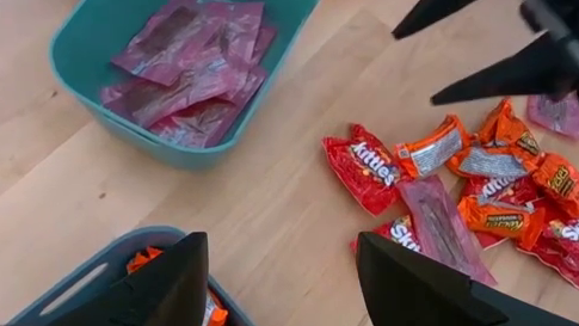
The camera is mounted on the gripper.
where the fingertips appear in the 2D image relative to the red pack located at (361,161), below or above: below
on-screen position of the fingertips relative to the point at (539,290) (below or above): above
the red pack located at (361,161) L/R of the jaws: right
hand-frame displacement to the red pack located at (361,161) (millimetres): 92 right; 44 down; 239 forward
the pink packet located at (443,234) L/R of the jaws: right
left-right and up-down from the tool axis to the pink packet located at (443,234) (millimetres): 166 right; 105 down
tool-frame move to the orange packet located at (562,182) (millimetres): 295 right; 68 down; 254 forward
